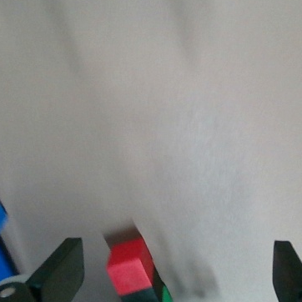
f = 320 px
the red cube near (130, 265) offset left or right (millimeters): 54 to the left
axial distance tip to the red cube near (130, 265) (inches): 5.3
